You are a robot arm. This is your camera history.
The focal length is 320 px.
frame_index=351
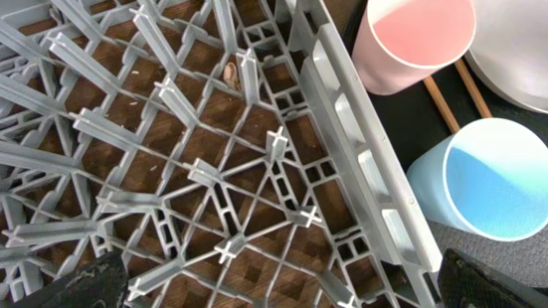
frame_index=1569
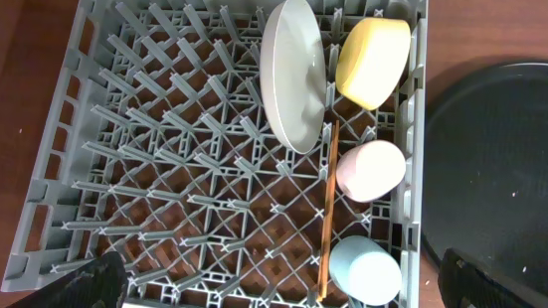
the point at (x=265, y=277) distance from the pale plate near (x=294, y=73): 281 mm
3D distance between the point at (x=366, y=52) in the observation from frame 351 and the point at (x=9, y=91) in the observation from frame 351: 253 mm
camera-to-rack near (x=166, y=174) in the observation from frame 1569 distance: 493 mm
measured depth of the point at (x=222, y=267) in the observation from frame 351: 263 mm
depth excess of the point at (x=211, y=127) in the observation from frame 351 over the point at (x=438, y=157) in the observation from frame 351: 62 mm
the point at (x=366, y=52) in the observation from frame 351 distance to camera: 234 mm
